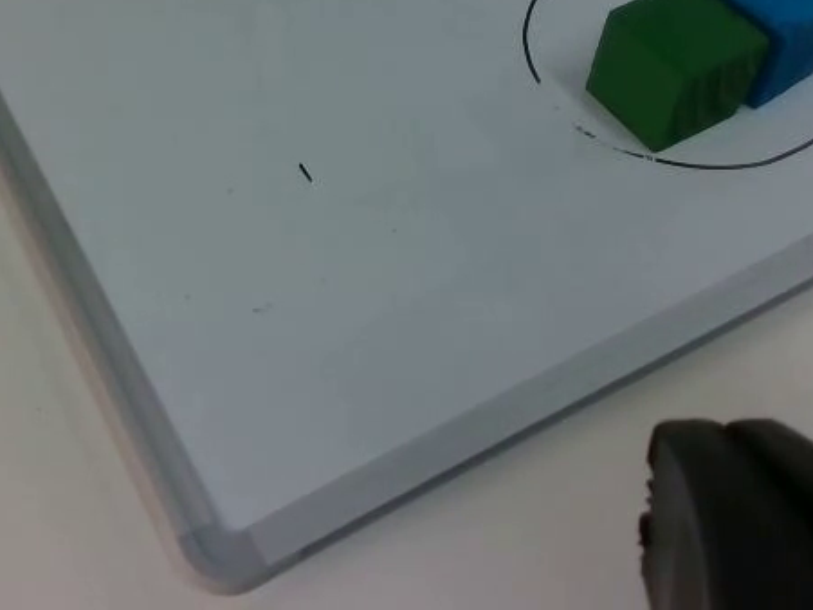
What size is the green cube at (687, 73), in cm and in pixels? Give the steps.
Physical span ≈ 7.5 cm
Endpoints: (617, 9), (732, 114)
Span in the image = √((732 − 617)² + (114 − 9)²) = 156 px
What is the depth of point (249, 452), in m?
0.419
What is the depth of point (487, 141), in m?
0.517
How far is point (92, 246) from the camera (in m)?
0.486
